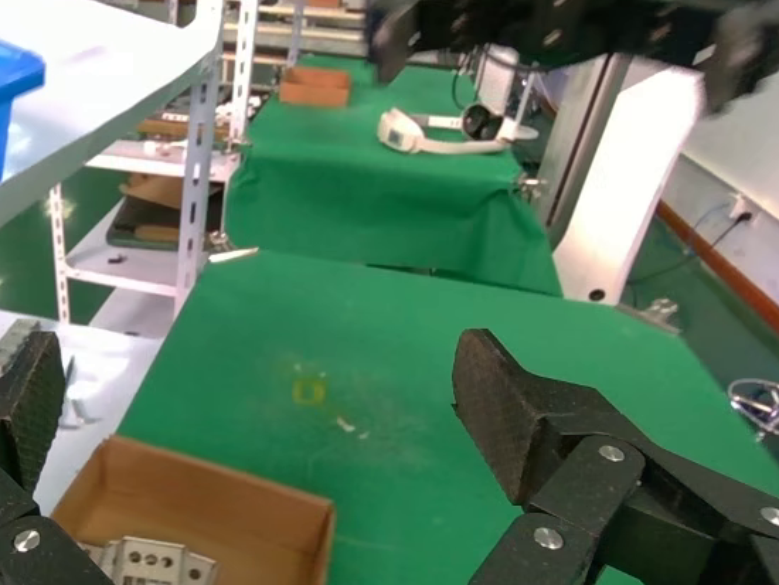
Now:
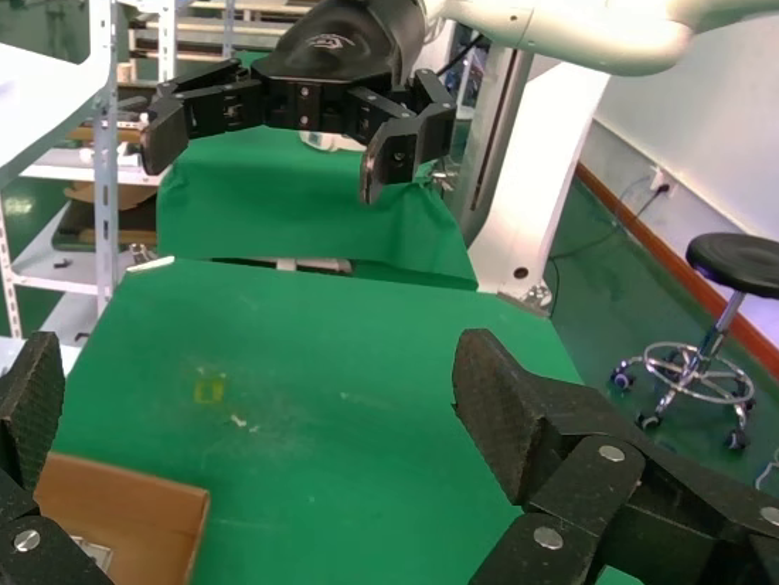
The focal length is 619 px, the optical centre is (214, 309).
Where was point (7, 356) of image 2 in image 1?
[75, 344]
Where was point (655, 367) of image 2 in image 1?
[740, 404]
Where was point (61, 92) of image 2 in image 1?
[166, 53]
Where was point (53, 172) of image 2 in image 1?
[117, 162]
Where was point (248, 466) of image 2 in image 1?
[361, 477]
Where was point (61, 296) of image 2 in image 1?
[111, 293]
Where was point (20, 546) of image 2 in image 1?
on the gripper
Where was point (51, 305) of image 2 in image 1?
[100, 301]
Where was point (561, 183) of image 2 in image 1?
[650, 200]
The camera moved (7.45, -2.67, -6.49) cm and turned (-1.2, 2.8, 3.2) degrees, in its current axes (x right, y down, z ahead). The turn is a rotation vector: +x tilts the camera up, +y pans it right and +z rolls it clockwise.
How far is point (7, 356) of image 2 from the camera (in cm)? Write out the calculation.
Same point in image 1: (75, 344)
Lens distortion: small
Corrected for the turn = (75, 344) rotated by (1.2, -2.8, -3.2) degrees = (45, 340)
Shift in x = 45 - 7 = 38 px
Pixels from centre = 45 - 214 = -169 px
Depth = (focal length * move right - pixels from centre * move ahead) / shift = (619 * 7.45 - (-169) * (-6.49)) / 38 = (4611.55 - 1096.81) / 38 = 3514.74 / 38 = 92.5 cm
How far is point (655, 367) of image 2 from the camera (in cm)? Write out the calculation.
Same point in image 1: (740, 404)
Lens distortion: too large to triangulate
Depth ~ 197.3 cm
